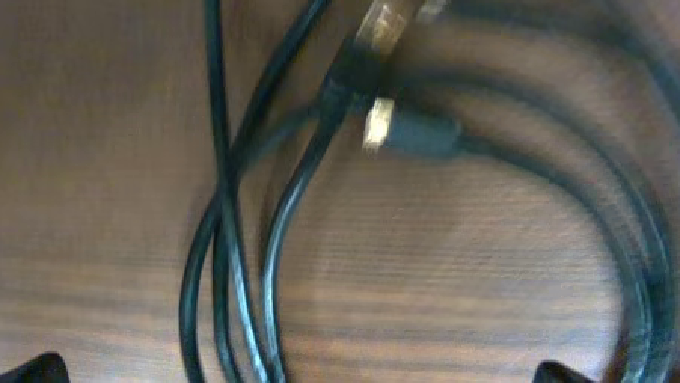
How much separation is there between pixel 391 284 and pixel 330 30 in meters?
0.09

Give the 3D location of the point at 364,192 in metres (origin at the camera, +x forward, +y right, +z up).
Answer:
(0.161, 0.007, 0.000)

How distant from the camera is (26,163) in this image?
20.0 cm

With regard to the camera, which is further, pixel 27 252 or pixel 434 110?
pixel 27 252

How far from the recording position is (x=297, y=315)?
0.556 feet

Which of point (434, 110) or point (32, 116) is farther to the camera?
point (32, 116)

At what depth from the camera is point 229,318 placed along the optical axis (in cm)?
17.6

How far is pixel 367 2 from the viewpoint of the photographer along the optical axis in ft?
0.52

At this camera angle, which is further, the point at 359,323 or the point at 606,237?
the point at 359,323

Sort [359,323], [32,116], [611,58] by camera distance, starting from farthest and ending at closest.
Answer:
1. [32,116]
2. [359,323]
3. [611,58]

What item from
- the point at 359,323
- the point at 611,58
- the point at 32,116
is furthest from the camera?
the point at 32,116

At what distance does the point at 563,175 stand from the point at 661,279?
0.04 m

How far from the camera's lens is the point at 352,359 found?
16.5 cm

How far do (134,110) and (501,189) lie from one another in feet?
0.44

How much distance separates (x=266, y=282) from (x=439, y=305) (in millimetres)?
60

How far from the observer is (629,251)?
0.466 feet

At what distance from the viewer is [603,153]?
143mm

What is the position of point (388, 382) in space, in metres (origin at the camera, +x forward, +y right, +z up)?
(0.162, 0.016, -0.064)

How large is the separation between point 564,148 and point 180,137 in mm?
128

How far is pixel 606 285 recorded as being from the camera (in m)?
0.14

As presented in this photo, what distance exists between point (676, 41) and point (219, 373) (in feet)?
0.58

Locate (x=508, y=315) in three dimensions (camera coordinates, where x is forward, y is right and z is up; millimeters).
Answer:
(151, 51, -38)

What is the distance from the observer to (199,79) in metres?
0.17
